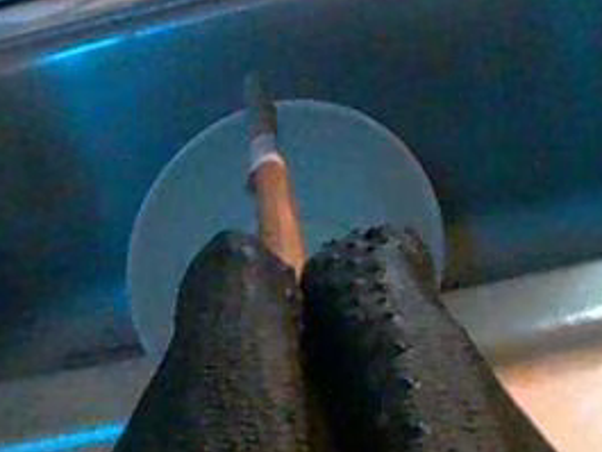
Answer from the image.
- the point at (x=44, y=307) further than 70 centimetres from cam
True or false?
- false
- What is the direct line distance between the point at (x=555, y=201) and the point at (x=171, y=369)? No need to be exact.
- 47 centimetres
- In terms of distance from the camera, does the point at (x=489, y=244) exceed the point at (x=337, y=400)? True or false?
- true
- From this vantage point, how far off is the point at (x=285, y=294)? No need to be exact.
- 9 centimetres
- What's the straight distance from the point at (x=44, y=307) over to the point at (x=285, y=294)? No need to be exact.
- 46 centimetres
- Give me the range from the camera to the point at (x=555, y=201). No need to be exact.
- 52 centimetres
